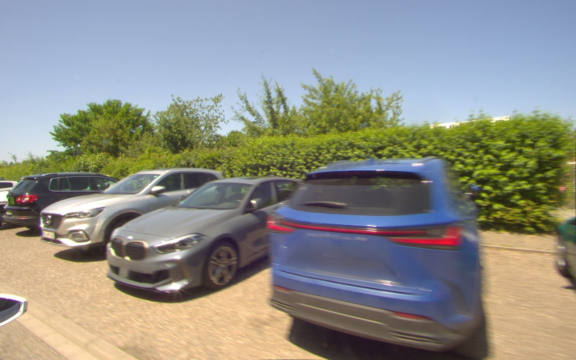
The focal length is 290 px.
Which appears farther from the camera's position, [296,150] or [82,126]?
[82,126]

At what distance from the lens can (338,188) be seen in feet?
8.48

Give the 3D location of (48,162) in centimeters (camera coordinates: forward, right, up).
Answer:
(2176, -1776, 163)

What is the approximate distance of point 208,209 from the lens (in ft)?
15.6

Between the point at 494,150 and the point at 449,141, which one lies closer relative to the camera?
the point at 494,150

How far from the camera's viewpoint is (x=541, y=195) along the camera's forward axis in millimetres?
6236

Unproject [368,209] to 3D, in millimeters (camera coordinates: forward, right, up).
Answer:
(2814, 762, -222)

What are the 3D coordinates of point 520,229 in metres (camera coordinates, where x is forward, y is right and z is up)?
(6.68, 5.27, -0.96)

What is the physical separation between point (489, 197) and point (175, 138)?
1975 cm

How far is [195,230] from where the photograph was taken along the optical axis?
3799 mm

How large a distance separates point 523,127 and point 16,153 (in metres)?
38.0

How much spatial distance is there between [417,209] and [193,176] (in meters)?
7.82

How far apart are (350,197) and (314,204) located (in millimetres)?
297

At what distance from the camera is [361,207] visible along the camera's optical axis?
2.73 metres

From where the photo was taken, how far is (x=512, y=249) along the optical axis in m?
5.40

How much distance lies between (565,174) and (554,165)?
278mm

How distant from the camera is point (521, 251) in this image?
5.31 m

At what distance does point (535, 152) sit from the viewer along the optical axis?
614 centimetres

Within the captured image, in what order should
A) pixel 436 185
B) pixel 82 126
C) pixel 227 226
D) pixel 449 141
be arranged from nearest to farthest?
1. pixel 436 185
2. pixel 227 226
3. pixel 449 141
4. pixel 82 126

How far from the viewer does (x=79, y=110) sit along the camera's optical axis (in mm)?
33991

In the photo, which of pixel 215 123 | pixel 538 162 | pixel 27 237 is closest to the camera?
pixel 538 162

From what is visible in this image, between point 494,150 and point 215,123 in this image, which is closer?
point 494,150

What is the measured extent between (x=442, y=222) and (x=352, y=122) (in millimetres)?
10066
